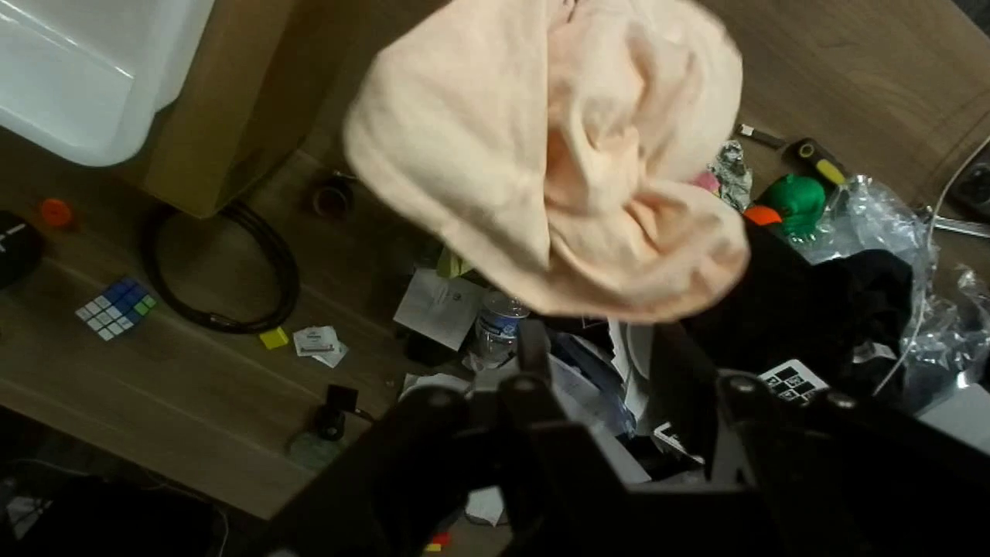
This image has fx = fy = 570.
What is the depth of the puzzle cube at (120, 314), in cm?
74.7
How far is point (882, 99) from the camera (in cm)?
66.0
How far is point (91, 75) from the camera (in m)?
0.39
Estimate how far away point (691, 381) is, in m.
0.14
